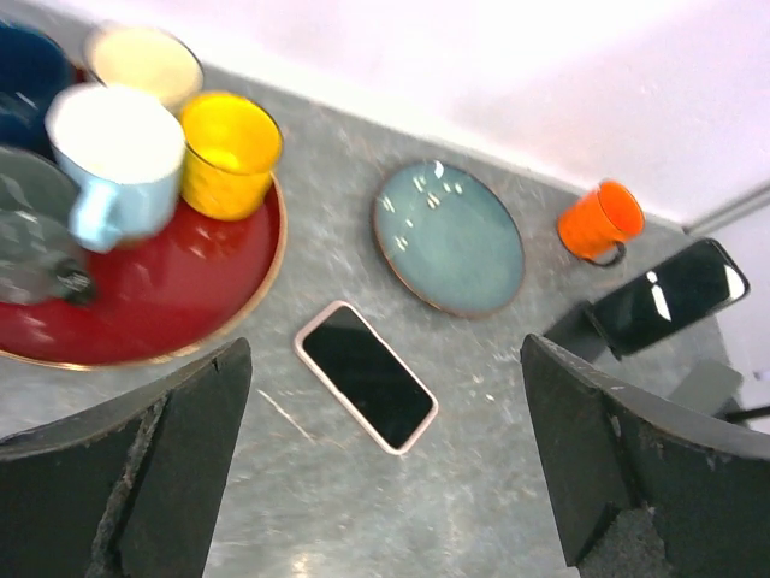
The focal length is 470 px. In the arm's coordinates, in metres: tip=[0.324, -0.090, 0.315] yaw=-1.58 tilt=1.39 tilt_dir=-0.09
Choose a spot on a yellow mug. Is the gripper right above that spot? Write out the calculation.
Yellow mug: at (234, 137)
Spot straight below the gripper: (237, 469)
Gap right in the image ≈ -0.058 m
Gap up in the image ≈ 0.291 m
Image right, in the arm's axes = (cos(yaw), sin(yaw)) = (cos(-1.58), sin(-1.58)) = (-0.009, -1.000)
Image up, in the arm's axes = (-sin(yaw), cos(yaw)) = (1.000, -0.009)
Move = gap right × image right + gap up × image up = -0.058 × (-0.009, -1.000) + 0.291 × (1.000, -0.009) = (0.292, 0.055) m
Target = tip + move = (0.324, -0.090) + (0.292, 0.055) = (0.616, -0.035) m
Distance to move = √(0.292² + 0.055²) = 0.297 m
Lined up (within 0.02 m)? 0.297 ≥ 0.02, so no
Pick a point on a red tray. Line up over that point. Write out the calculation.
Red tray: at (181, 289)
Spot straight below the gripper: (237, 469)
Gap right in the image ≈ -0.073 m
Gap up in the image ≈ 0.148 m
Image right, in the arm's axes = (cos(yaw), sin(yaw)) = (cos(-1.58), sin(-1.58)) = (-0.009, -1.000)
Image up, in the arm's axes = (-sin(yaw), cos(yaw)) = (1.000, -0.009)
Move = gap right × image right + gap up × image up = -0.073 × (-0.009, -1.000) + 0.148 × (1.000, -0.009) = (0.149, 0.072) m
Target = tip + move = (0.324, -0.090) + (0.149, 0.072) = (0.473, -0.018) m
Distance to move = √(0.149² + 0.072²) = 0.165 m
Already lined up (within 0.02 m)? 0.165 ≥ 0.02, so no
